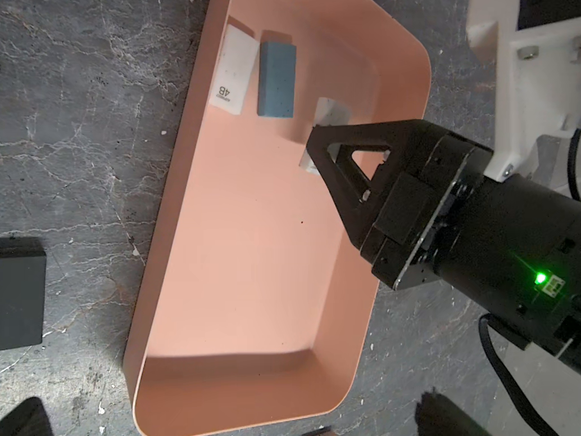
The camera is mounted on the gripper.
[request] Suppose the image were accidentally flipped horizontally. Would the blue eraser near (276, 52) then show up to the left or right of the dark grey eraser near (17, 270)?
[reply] Left
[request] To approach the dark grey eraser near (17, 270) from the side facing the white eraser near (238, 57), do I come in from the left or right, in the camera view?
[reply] Right
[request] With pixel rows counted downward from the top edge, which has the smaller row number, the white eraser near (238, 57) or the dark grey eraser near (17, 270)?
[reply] The white eraser
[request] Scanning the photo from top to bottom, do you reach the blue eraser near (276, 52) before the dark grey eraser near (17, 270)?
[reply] Yes
